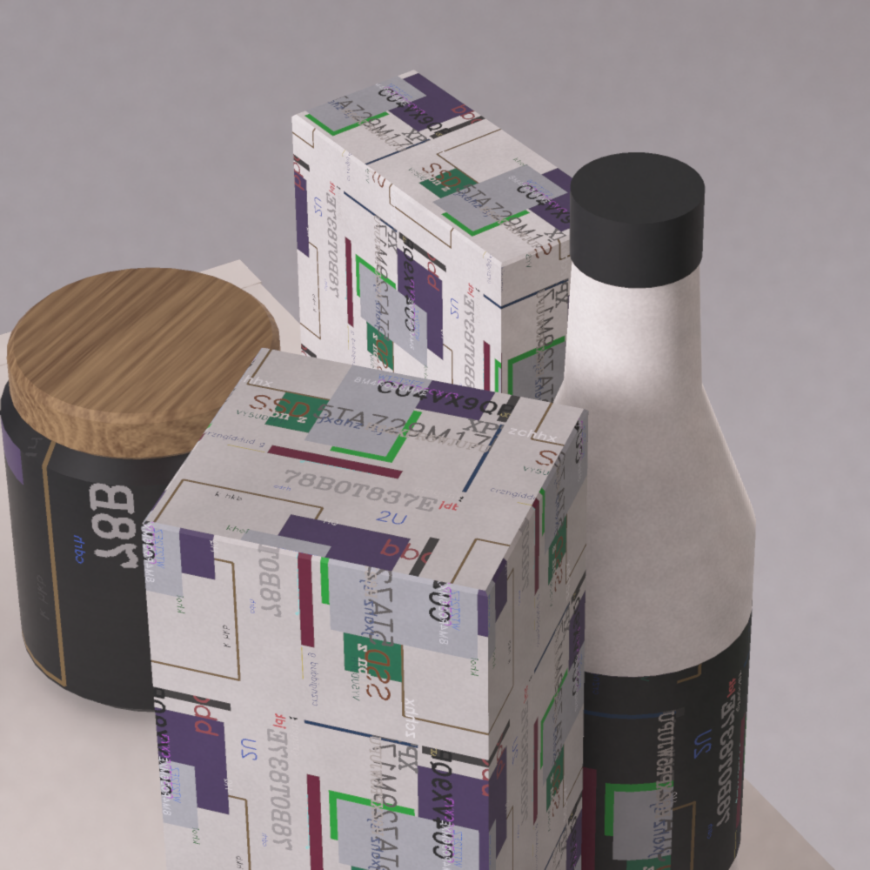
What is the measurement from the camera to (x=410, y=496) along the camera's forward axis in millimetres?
770

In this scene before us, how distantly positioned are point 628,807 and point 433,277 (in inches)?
5.56

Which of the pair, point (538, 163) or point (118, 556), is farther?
point (118, 556)

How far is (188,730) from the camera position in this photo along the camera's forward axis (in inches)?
31.25

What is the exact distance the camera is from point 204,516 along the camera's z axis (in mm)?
765

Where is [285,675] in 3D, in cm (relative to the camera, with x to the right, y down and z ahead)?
(-3.2, 5.1, 77.5)

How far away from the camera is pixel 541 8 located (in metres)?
3.546

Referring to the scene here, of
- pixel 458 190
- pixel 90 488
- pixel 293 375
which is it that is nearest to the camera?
pixel 293 375

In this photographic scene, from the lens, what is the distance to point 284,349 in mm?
1168

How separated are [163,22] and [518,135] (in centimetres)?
40.5

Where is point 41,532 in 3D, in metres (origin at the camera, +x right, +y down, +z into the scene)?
(-0.107, 0.026, 0.992)

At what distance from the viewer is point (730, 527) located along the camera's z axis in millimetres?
847

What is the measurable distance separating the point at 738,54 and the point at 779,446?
25.02 inches

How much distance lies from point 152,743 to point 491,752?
25.8 cm

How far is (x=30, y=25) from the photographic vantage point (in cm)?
353.0

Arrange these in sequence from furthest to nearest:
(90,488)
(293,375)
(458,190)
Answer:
(90,488)
(458,190)
(293,375)

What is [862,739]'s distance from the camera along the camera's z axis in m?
2.659

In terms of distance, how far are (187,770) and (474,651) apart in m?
0.084

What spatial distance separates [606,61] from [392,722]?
272.7cm

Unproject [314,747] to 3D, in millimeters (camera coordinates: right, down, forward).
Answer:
(-26, 67, 784)

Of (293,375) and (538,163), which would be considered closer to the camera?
(293,375)

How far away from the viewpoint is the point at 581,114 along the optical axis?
11.097 feet

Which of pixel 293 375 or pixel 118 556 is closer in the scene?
pixel 293 375
